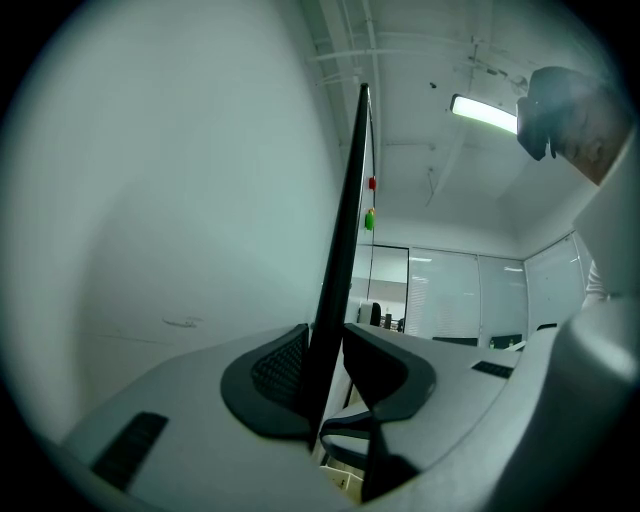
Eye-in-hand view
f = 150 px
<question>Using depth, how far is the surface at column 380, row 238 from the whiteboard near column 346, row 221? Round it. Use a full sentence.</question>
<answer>The actual distance between the surface at column 380, row 238 and the whiteboard near column 346, row 221 is close to 2.6 m.</answer>
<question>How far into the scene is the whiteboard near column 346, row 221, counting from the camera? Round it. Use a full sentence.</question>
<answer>The camera is separated from the whiteboard near column 346, row 221 by 0.1 m.</answer>
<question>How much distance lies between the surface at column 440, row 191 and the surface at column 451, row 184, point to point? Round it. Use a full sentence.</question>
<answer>In the real scene, the surface at column 440, row 191 and the surface at column 451, row 184 are separated by 0.3 m, point to point.</answer>
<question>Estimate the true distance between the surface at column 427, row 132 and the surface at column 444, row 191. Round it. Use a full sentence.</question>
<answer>The real-world distance between the surface at column 427, row 132 and the surface at column 444, row 191 is approximately 1.3 m.</answer>
